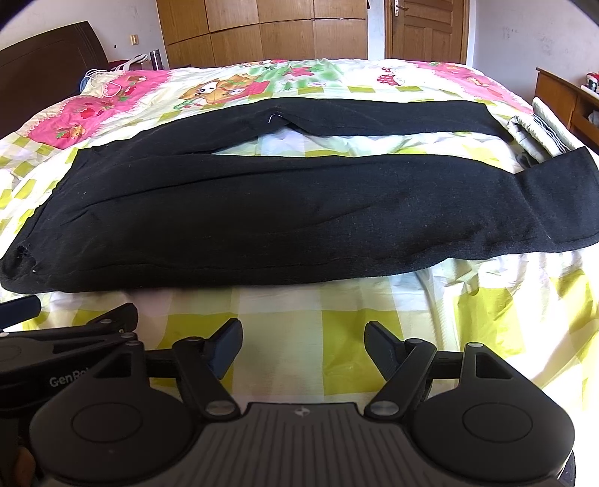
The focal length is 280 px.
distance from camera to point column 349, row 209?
9.6 inches
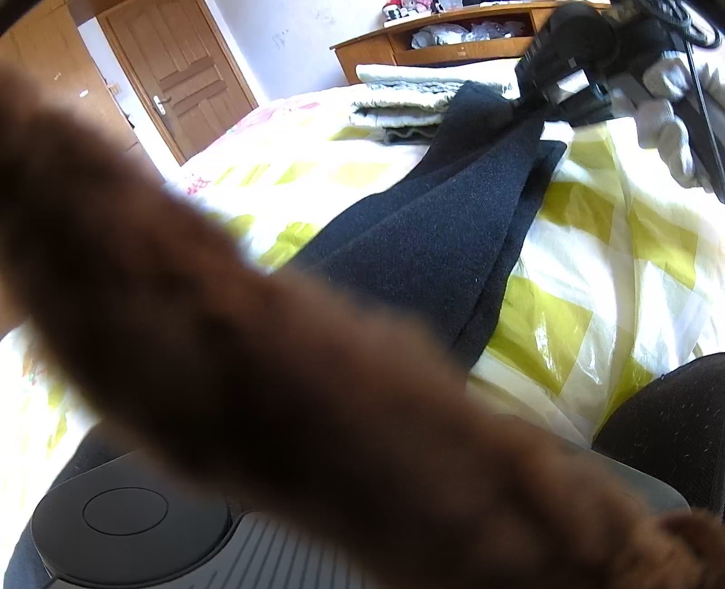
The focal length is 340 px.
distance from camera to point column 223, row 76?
82.9 inches
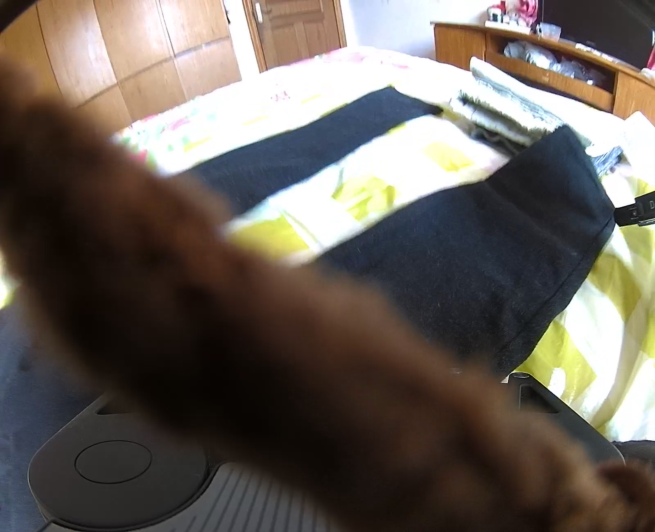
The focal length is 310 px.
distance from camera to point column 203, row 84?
63.9 inches
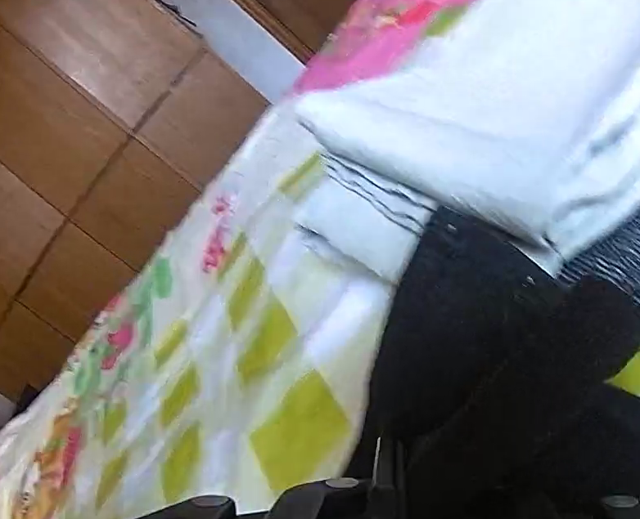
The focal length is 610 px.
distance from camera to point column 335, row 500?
3.6 inches
